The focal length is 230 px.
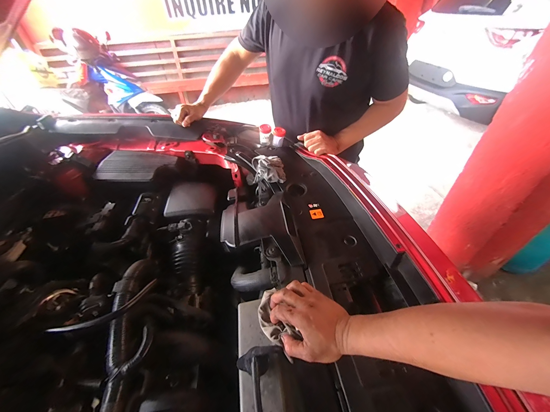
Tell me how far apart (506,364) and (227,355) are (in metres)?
0.449

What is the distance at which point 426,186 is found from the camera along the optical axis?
6.653 feet

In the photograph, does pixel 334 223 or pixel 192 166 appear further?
pixel 192 166

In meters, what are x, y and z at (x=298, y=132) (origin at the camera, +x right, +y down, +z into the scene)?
(0.084, -0.260, 0.821)

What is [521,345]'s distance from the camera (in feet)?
0.671

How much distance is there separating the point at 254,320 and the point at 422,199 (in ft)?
6.546

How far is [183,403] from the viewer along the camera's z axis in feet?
1.302

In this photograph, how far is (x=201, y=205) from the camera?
697 millimetres

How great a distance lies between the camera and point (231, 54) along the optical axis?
835 mm

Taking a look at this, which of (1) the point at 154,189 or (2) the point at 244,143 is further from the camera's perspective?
(2) the point at 244,143

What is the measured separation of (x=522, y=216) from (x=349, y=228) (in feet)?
3.517

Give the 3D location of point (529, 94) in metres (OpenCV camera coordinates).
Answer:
(0.925, -0.406, 0.841)

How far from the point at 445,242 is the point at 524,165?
0.527 meters

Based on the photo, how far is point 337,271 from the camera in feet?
1.627

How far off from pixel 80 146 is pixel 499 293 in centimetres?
223.4

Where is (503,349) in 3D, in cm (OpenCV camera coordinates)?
(21.1, 13.2, 21.2)

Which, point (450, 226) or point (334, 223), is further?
point (450, 226)

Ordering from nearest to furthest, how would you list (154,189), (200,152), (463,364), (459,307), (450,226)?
(463,364)
(459,307)
(154,189)
(200,152)
(450,226)

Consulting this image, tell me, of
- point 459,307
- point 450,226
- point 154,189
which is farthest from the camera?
point 450,226

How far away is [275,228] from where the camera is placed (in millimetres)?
537

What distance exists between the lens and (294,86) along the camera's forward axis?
73.4cm

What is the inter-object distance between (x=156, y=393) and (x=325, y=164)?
0.651m

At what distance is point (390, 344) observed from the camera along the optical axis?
1.001ft
